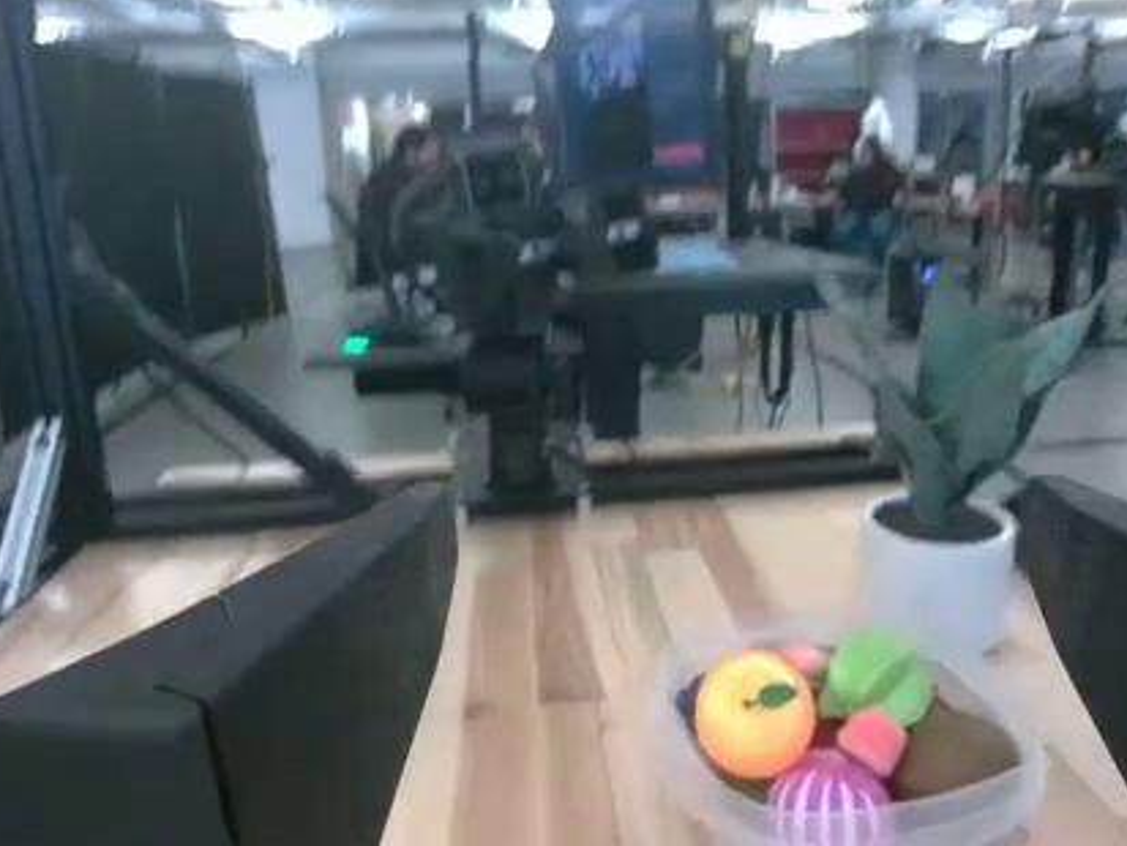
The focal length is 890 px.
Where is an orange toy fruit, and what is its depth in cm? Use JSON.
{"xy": [754, 710], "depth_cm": 37.7}
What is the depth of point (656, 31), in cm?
112.3
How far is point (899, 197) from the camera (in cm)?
490.0
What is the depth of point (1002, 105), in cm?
506.1
